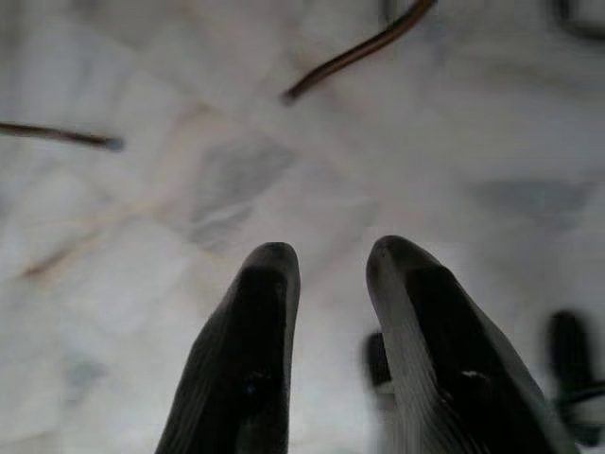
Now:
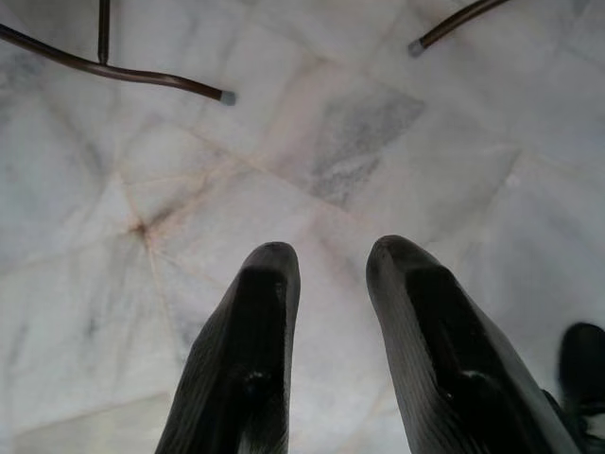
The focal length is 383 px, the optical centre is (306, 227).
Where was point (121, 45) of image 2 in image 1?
[16, 88]
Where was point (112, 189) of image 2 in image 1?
[8, 232]
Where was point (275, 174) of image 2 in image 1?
[157, 221]
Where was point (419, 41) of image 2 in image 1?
[291, 90]
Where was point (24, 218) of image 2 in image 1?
out of view
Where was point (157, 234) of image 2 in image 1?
[49, 276]
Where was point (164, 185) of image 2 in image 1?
[57, 230]
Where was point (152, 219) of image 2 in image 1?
[44, 263]
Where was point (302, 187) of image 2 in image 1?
[181, 234]
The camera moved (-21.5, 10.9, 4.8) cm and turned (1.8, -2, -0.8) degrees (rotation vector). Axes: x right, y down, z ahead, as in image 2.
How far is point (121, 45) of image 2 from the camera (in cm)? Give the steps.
Match in image 1: (16, 88)
Lens distortion: small
Without the rotation = (16, 88) rotated by (-1.8, 2, 0.8) degrees = (41, 101)
Shift in x = 41 - 121 = -80 px
Pixels from centre = 41 - 306 = -265 px
Depth = (focal length · move right - pixels from centre · move ahead) / shift = (383 · (-21.5) - (-265) · 4.8) / (-80) = (-8234.5 - (-1272)) / (-80) = -6962.5 / (-80) = 87.0 cm
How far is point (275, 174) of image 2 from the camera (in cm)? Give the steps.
Match in image 1: (157, 221)
Lens distortion: small
Without the rotation = (157, 221) rotated by (-1.8, 2, 0.8) degrees = (172, 231)
Shift in x = 172 - 275 = -103 px
Pixels from centre = 172 - 306 = -134 px
Depth = (focal length · move right - pixels from centre · move ahead) / shift = (383 · (-21.5) - (-134) · 4.8) / (-103) = (-8234.5 - (-643.2)) / (-103) = -7591.3 / (-103) = 73.7 cm
